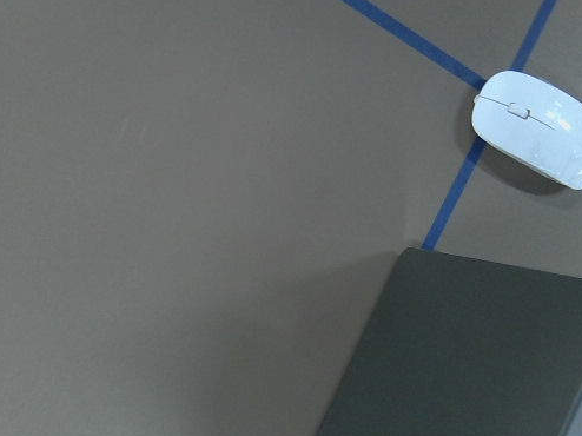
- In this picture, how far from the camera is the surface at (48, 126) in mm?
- That's 333mm.
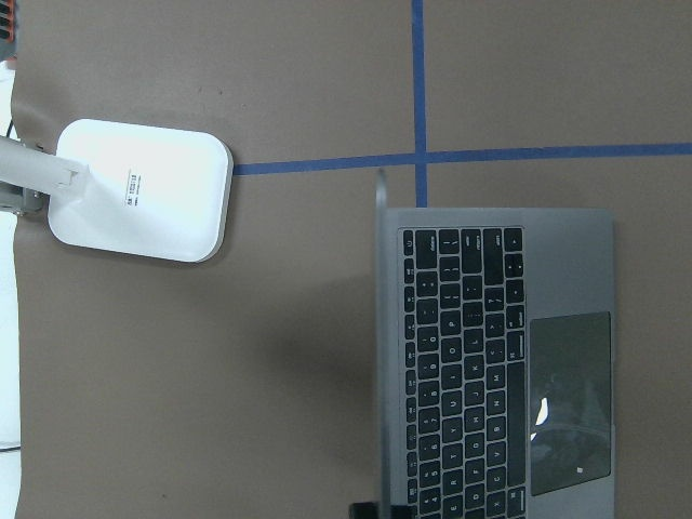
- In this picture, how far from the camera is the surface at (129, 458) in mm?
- That's 483mm.
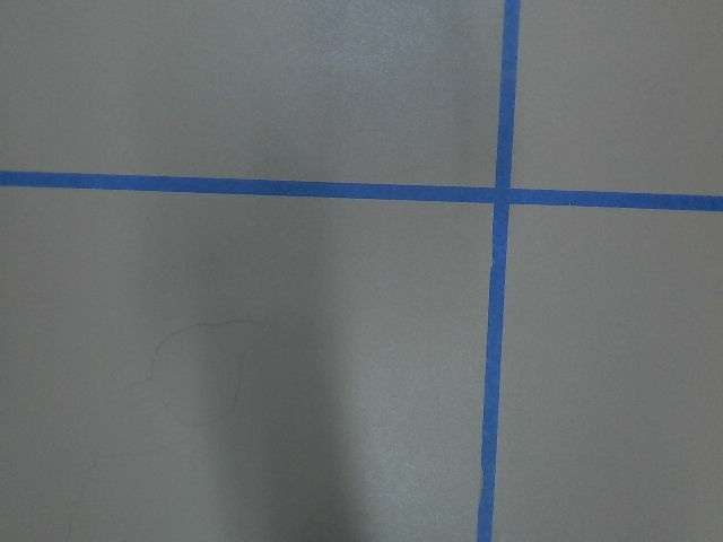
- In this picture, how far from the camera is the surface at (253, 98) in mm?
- That's 342mm.
